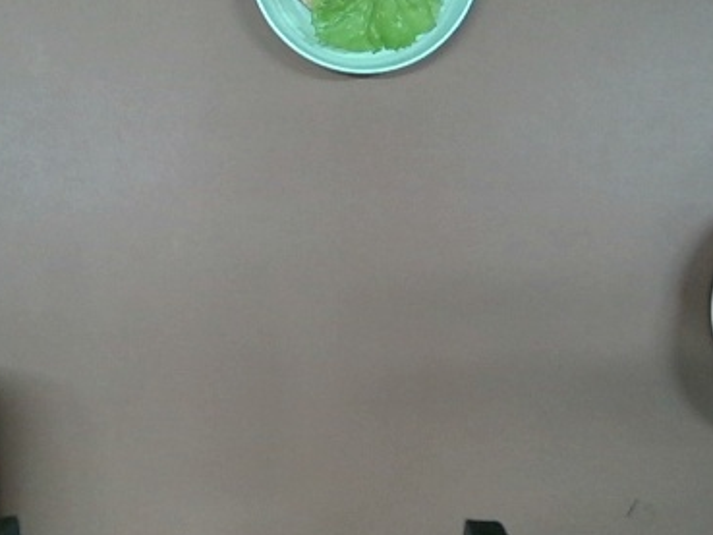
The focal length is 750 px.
Depth estimate for the spot at pixel (352,151), please.
a. 0.165 metres b. 0.333 metres c. 1.349 metres d. 0.670 metres

d

camera to the spot at pixel (105,43) distance pls
a. 1.168 metres b. 0.640 metres

b

Now find how far the spot at pixel (105,43) is from the spot at pixel (410,506).
a. 0.502 metres b. 0.712 metres

a

Please report the distance between the lens and the spot at pixel (410,506).
a. 0.700 metres b. 1.278 metres

a

The spot at pixel (68,449) from the spot at pixel (710,375), distance?
a. 0.409 metres b. 0.597 metres

b

dist the spot at pixel (333,476) to the spot at pixel (352,151)?
a. 0.297 metres b. 0.195 metres

a

Quick one: depth of the spot at pixel (710,375)?
a. 0.720 metres b. 0.347 metres

a

In this picture, how far from the camera is the spot at pixel (333,476)?
a. 0.691 metres b. 0.340 metres

a

